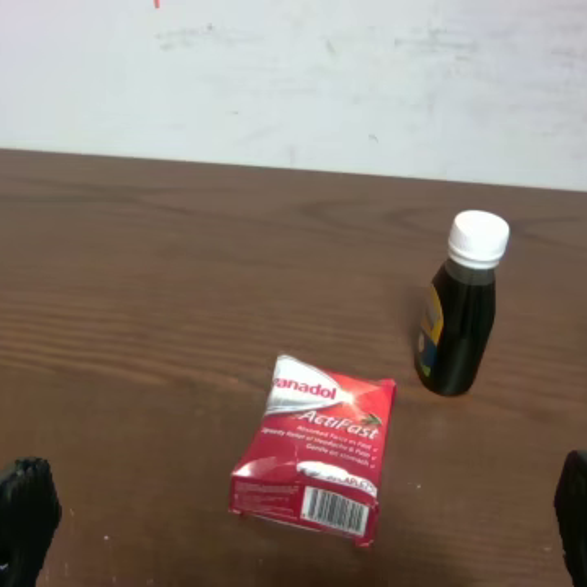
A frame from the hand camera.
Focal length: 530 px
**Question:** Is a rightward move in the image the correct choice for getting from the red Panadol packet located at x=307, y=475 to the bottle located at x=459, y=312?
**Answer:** yes

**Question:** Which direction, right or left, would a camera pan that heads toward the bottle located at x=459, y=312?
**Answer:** right

